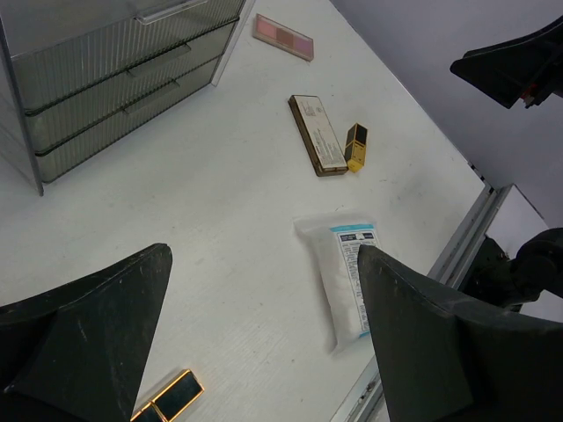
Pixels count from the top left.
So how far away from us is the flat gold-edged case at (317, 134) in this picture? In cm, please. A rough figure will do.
About 49cm.
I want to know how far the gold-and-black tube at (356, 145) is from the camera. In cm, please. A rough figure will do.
About 50cm.
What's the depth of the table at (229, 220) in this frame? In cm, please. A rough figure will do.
About 39cm.
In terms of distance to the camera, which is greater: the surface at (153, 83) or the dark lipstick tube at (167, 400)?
The surface at (153, 83).
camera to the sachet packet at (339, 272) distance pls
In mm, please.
About 381mm.
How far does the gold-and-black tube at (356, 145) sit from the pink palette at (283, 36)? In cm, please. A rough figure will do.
About 22cm.
